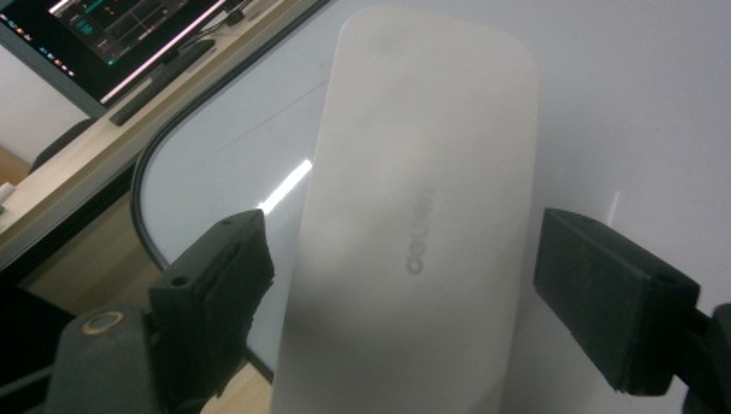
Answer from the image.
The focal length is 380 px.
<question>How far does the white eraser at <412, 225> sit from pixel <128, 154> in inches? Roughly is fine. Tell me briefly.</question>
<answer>Around 45in.</answer>
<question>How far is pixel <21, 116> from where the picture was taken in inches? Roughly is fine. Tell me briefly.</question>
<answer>Approximately 56in.</answer>
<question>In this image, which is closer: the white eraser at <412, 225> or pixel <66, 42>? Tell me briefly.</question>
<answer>Looks like the white eraser at <412, 225>.</answer>
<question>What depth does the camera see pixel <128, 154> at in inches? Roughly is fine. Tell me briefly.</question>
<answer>Its depth is about 40in.</answer>
